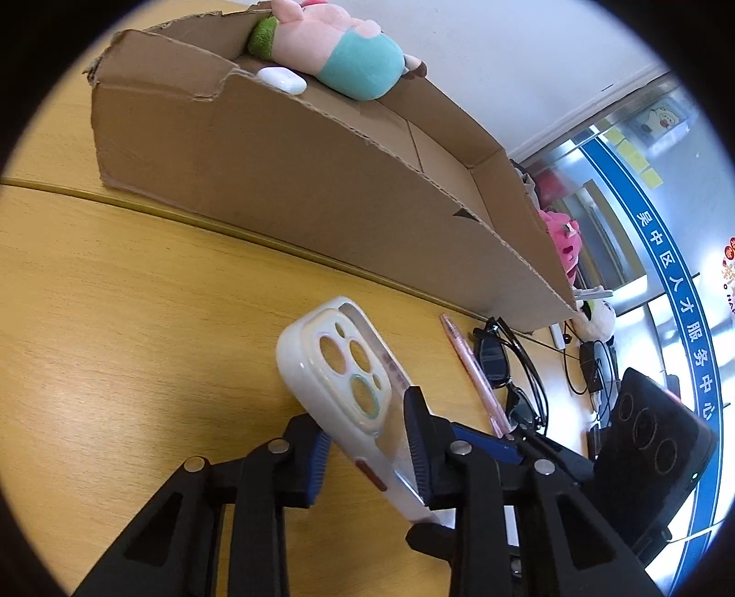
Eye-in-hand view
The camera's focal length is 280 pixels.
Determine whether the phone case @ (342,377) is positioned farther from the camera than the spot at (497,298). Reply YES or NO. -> NO.
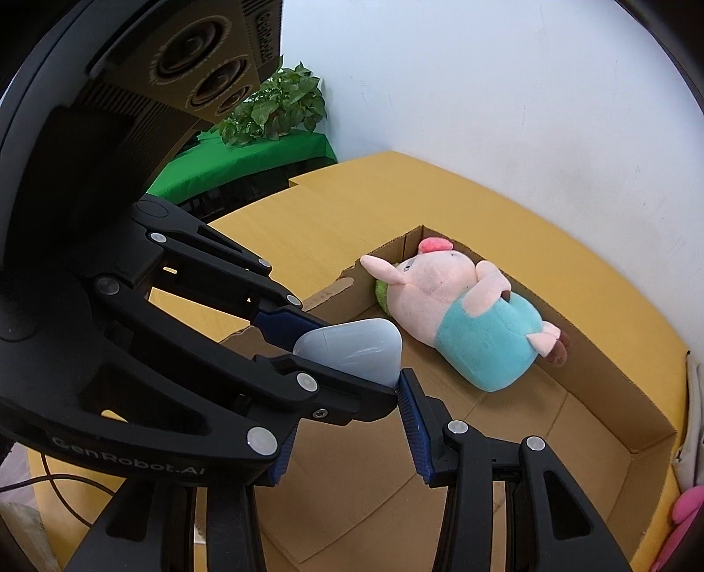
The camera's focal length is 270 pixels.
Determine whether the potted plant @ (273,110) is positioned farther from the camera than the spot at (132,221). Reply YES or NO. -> YES.
